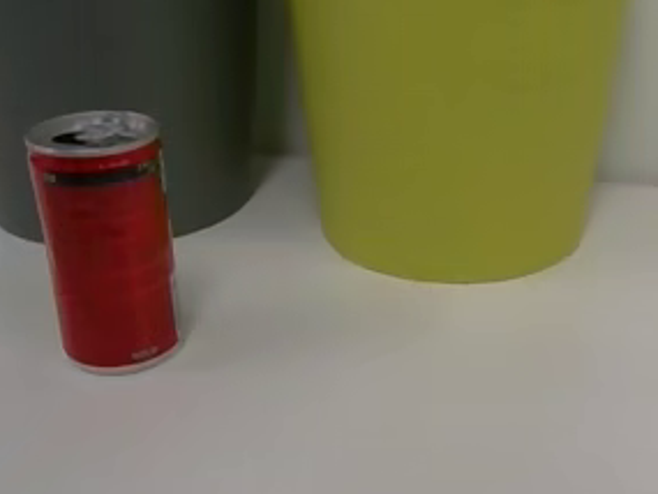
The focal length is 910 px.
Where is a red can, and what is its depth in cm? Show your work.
Location: (100, 197)
Endpoints: (89, 114), (128, 370)
Apparent size = sqrt((128 - 89)**2 + (370 - 114)**2) = 259 px
Actual size ~ 11.3 cm
Depth = focal length * actual size / apparent size = 910 * 11.3 / 259 = 39.7 cm
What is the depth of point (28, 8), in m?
0.441
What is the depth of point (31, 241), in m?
0.517
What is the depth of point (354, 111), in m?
0.457
